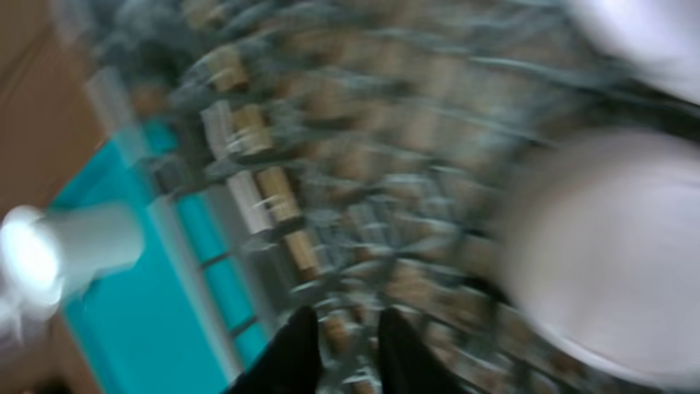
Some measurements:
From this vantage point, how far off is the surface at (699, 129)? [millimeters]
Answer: 192 mm
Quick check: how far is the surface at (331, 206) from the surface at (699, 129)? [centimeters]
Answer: 23.0 cm
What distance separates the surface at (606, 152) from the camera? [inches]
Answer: 5.9 in
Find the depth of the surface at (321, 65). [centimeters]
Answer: 27.6 cm
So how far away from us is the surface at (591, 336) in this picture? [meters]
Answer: 0.157 m
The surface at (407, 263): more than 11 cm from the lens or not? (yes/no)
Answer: yes
